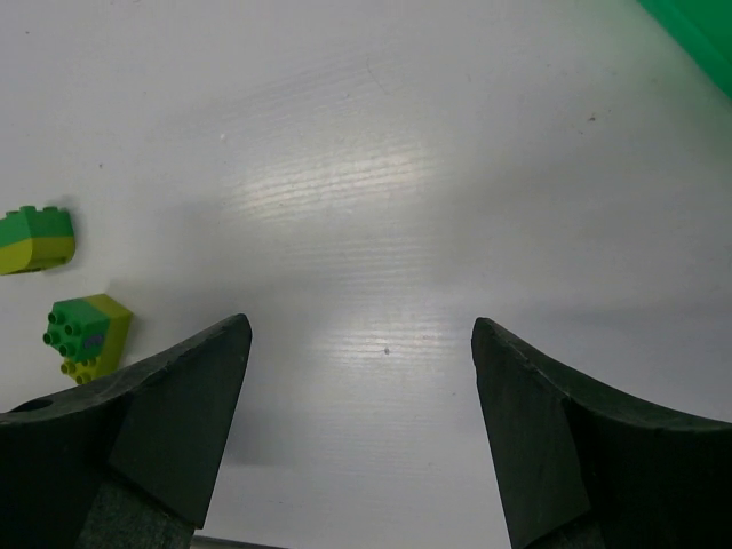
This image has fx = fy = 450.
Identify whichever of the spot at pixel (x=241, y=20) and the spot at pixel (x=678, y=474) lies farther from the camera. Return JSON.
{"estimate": "spot at pixel (x=241, y=20)"}
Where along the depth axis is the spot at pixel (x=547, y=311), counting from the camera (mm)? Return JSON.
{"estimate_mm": 229}
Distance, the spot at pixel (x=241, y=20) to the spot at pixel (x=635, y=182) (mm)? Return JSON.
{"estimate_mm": 237}
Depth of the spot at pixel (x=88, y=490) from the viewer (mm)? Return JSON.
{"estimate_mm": 68}
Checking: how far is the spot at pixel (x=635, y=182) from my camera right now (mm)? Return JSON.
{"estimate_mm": 209}
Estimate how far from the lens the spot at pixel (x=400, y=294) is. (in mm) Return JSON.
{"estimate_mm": 254}
